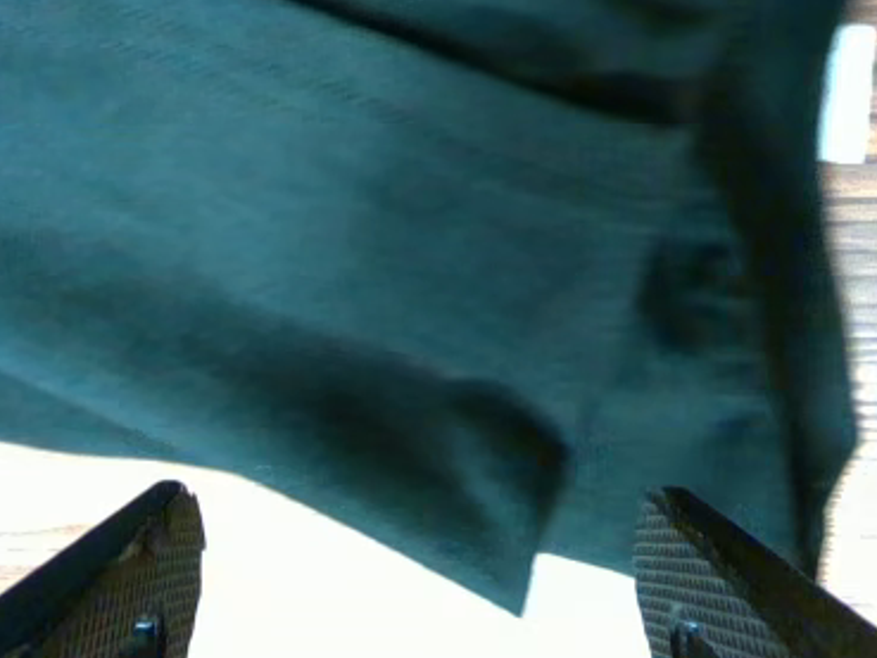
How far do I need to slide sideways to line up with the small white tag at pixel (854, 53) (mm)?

That's 77 mm to the right.

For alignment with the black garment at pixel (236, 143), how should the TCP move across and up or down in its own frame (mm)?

You'd move 39 mm to the left and 21 mm up.

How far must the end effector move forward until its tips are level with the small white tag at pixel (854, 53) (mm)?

Estimated 66 mm.

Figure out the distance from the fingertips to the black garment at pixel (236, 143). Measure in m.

About 0.100 m straight-line.

